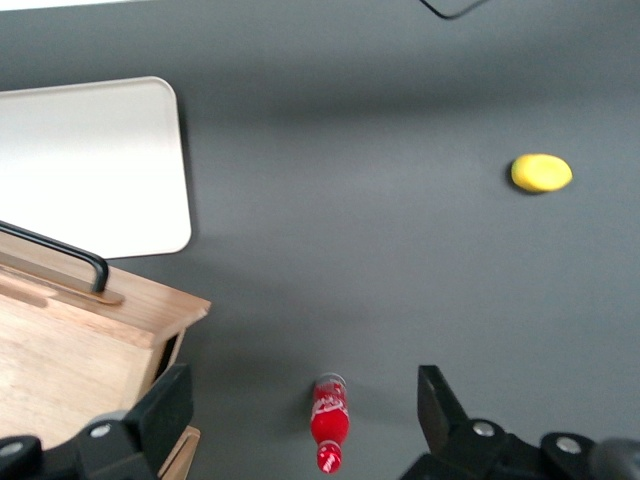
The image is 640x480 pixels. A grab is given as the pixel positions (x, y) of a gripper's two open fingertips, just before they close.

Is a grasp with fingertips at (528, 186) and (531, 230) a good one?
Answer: No

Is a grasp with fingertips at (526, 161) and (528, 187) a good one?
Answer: No

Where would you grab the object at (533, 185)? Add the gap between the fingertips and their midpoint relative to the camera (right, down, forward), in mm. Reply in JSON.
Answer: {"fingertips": [[534, 197], [538, 150]], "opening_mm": 72, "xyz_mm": [322, -101, 582]}

